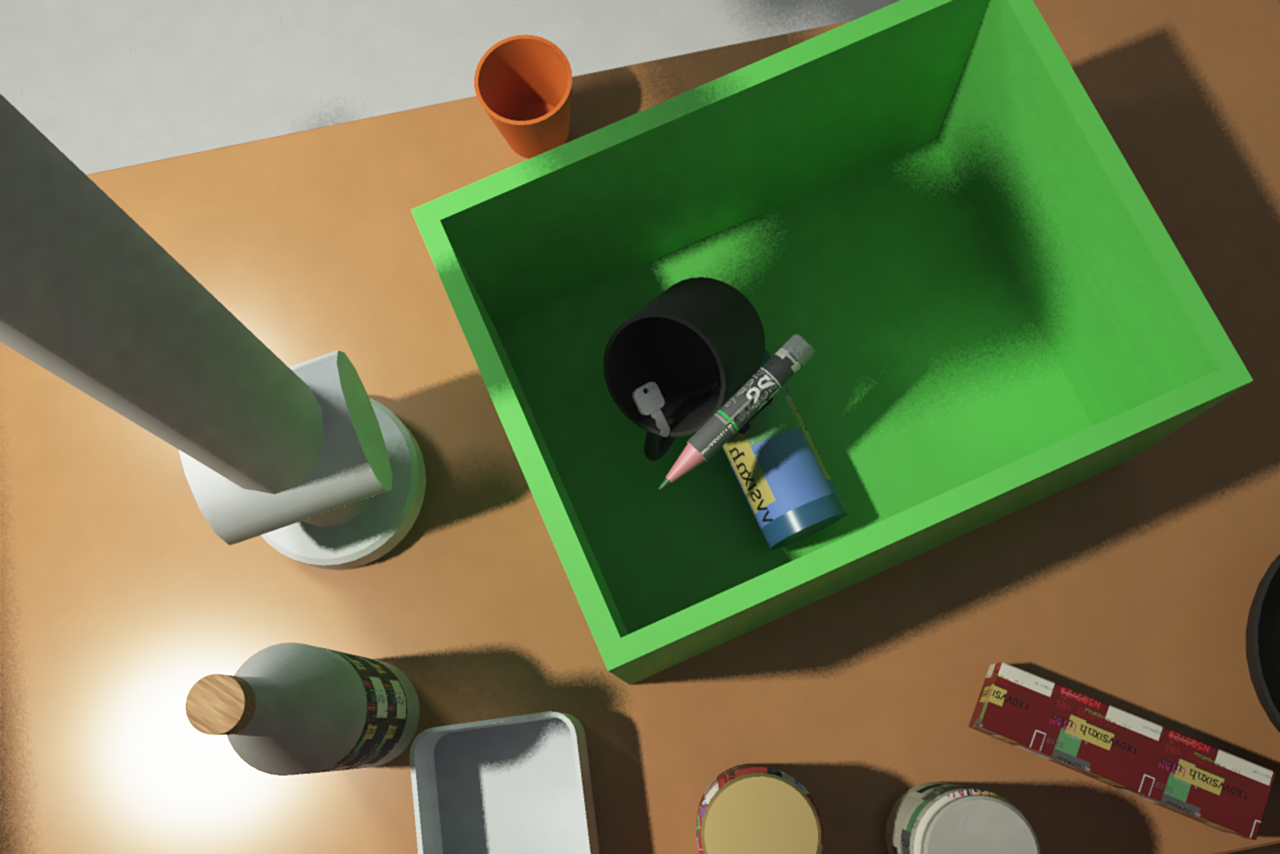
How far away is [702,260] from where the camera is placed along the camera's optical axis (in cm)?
100.3

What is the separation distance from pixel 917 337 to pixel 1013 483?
0.266 m

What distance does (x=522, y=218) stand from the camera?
32.87 inches

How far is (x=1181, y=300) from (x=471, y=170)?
54.1cm

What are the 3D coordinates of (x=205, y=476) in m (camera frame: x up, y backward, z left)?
(-0.030, -0.803, 0.267)

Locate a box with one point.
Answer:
[1123,750]

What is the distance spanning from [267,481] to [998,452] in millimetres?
517

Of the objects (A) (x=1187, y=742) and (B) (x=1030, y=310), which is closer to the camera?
(A) (x=1187, y=742)

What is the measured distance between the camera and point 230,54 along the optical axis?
5.857 ft

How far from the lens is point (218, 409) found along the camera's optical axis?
666 mm

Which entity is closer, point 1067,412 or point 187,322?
point 187,322

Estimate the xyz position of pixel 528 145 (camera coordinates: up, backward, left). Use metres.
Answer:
(0.215, -0.996, 0.085)

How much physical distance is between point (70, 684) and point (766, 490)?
20.72 inches

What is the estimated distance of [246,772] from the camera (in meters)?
0.934

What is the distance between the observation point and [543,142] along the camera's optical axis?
3.263 feet

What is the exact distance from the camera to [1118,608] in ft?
3.055

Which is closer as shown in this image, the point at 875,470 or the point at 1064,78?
the point at 1064,78

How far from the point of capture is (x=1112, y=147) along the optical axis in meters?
0.777

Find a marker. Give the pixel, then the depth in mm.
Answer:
(741, 406), 826 mm
